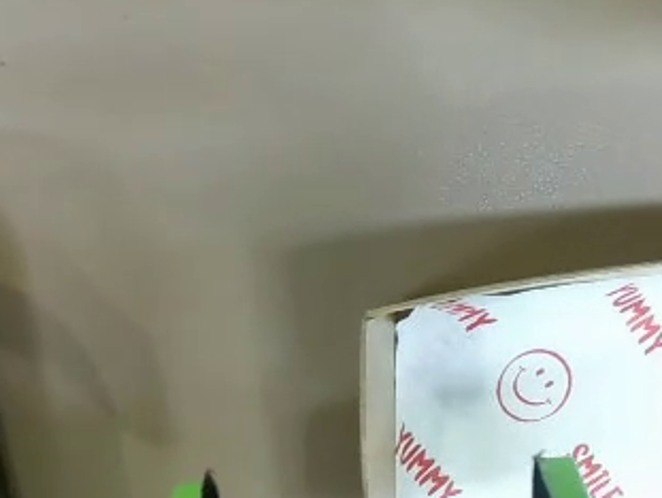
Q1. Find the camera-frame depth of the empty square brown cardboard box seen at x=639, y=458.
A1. The camera is 17.6 centimetres from the empty square brown cardboard box seen at x=639, y=458.

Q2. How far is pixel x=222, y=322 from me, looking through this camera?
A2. Its depth is about 16.4 centimetres.

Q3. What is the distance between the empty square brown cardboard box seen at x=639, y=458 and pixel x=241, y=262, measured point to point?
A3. I get 10.8 centimetres.

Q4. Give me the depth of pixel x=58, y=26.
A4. It's roughly 15.0 centimetres from the lens.

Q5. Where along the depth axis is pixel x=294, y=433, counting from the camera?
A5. I'd say 17.0 centimetres.

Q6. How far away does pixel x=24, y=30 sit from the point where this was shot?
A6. 14.9 centimetres from the camera.

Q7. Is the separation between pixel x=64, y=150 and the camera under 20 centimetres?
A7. Yes

